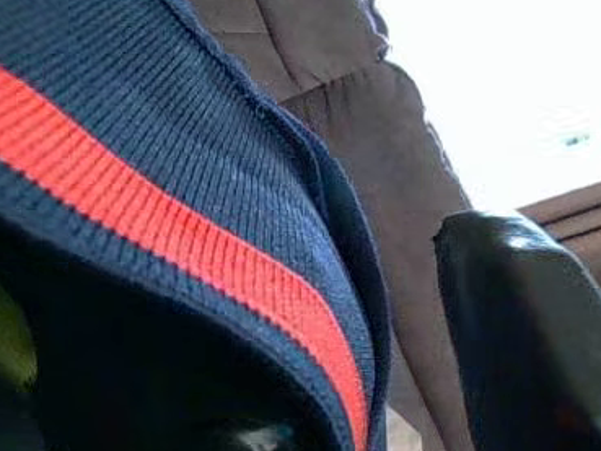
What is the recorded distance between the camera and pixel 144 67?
88mm

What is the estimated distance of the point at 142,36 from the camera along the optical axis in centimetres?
9.1

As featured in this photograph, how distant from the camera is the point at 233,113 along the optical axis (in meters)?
0.105

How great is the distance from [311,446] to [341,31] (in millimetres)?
866

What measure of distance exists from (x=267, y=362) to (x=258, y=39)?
864 millimetres

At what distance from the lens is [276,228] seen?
0.091 meters

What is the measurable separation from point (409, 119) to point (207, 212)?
85.3 cm

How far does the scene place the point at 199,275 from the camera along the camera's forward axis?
0.069m

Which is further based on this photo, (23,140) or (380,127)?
(380,127)

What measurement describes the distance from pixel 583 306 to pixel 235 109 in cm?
6.1

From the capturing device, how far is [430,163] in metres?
0.914

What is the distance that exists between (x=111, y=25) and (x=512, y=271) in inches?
2.34

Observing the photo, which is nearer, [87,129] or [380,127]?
[87,129]

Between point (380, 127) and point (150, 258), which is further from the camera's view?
point (380, 127)

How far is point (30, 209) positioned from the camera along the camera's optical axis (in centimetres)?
6.1

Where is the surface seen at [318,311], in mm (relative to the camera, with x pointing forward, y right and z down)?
(81, 2, 11)

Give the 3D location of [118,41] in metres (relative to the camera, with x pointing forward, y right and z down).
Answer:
(0.086, -0.024, -0.024)

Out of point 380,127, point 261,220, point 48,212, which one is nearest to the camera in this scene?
point 48,212

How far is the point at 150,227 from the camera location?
0.227 feet

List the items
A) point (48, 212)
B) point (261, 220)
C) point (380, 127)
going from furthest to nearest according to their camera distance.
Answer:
1. point (380, 127)
2. point (261, 220)
3. point (48, 212)

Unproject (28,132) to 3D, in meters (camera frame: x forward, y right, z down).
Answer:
(0.065, -0.027, -0.009)

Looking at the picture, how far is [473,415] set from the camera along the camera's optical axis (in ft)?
0.256

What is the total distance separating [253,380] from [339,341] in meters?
0.013
